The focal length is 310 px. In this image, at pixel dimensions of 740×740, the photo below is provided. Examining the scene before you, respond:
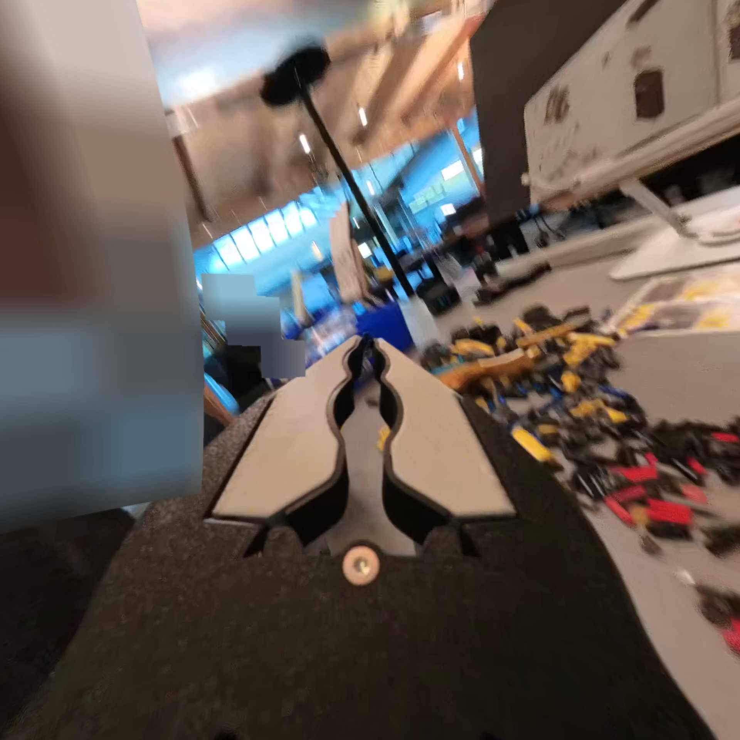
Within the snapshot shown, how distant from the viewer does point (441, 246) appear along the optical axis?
108.35 inches

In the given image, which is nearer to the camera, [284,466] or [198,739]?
[198,739]

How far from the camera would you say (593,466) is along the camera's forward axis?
0.659 feet

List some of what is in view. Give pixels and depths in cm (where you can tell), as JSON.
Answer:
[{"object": "grey table", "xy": [660, 360], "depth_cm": 25.3}, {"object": "black pole", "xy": [360, 200]}]

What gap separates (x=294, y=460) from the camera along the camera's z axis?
76mm

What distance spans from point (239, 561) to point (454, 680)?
0.121ft

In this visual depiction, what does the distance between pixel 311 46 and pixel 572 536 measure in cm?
215.8

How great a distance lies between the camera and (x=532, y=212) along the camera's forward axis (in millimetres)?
2018

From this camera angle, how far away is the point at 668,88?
0.287 metres

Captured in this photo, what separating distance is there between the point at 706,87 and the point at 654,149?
0.154 feet

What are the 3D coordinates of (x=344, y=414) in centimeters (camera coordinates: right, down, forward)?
(-0.8, 1.5, 10.3)

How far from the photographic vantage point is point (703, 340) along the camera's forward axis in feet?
0.812

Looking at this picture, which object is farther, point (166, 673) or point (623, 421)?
point (623, 421)

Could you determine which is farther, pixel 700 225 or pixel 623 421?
pixel 700 225

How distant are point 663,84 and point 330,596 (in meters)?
0.477

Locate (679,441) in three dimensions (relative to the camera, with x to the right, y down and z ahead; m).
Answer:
(0.181, 0.042, 0.182)

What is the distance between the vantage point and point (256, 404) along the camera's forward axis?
9.4 centimetres

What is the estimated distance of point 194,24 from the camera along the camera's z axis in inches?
86.23
